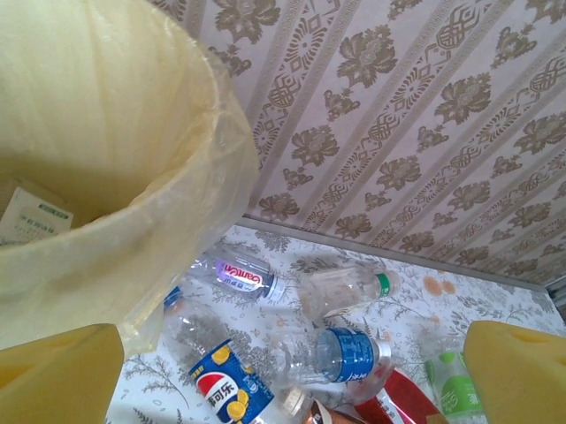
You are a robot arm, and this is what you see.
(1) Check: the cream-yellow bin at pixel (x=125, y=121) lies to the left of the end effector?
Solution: yep
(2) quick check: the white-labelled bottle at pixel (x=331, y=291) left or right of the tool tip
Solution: right
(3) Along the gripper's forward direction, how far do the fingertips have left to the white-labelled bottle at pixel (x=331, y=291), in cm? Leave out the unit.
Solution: 29.2
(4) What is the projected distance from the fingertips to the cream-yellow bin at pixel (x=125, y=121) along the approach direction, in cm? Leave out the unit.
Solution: 26.1
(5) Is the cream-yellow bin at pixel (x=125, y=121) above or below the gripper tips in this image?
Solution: above
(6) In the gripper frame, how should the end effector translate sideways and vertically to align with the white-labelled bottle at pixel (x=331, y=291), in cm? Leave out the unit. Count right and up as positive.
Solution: [5.6, -21.9]
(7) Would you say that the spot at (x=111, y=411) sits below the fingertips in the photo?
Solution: yep
